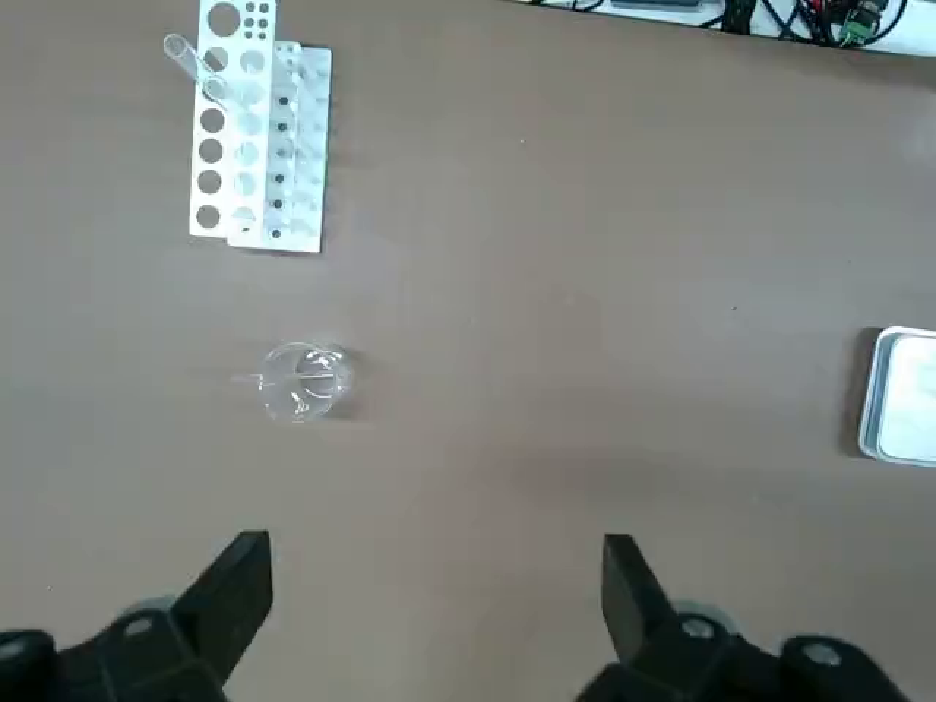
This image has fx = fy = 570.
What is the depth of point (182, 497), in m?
0.644
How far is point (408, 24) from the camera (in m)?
0.613
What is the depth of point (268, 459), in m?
0.642
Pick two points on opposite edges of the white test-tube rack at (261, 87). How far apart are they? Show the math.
Physical size ~ 14.2 cm
Edge pixels: (193, 126), (328, 126)
Size in pixels = 328 - 193 = 135 px
